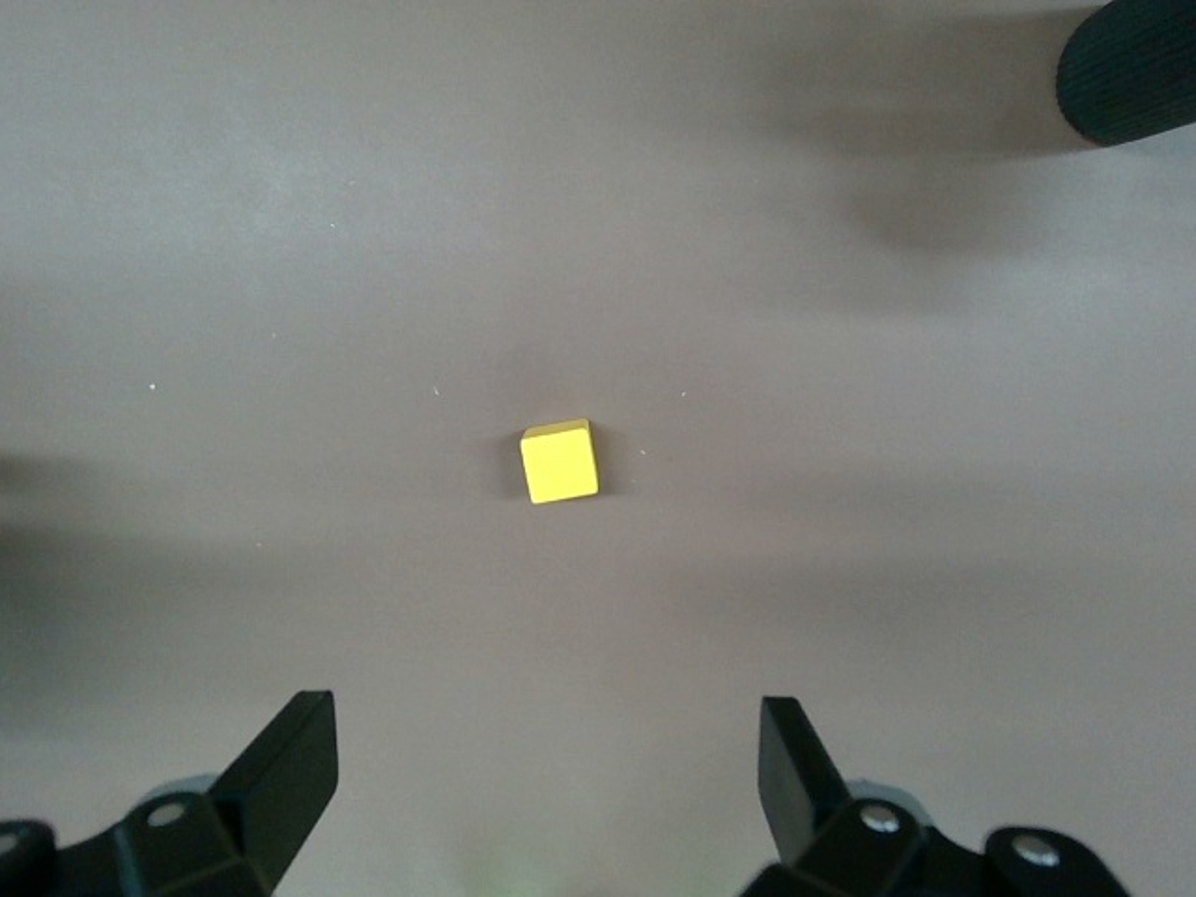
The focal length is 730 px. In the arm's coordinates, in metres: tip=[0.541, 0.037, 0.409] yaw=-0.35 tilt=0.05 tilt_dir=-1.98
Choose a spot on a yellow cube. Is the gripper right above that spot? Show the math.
Yellow cube: pixel (557, 449)
Where the gripper would land: (584, 448)
Offset right in the picture ~ -0.020 m
Offset up in the picture ~ -0.001 m
Picture right, in the arm's axes = (cos(yaw), sin(yaw)) = (cos(-0.35), sin(-0.35)) = (0.939, -0.343)
Picture up, in the arm's axes = (-sin(yaw), cos(yaw)) = (0.343, 0.939)
Move = offset right * picture right + offset up * picture up = -0.020 * (0.939, -0.343) + (-0.001) * (0.343, 0.939) = (-0.019, 0.006) m
Goal = tip + move = (0.541, 0.037) + (-0.019, 0.006) = (0.522, 0.043) m
Length of the move = sqrt((-0.019)**2 + 0.006**2) = 0.01992 m
Lined up (within 0.02 m)? 0.01992 < 0.02, so yes
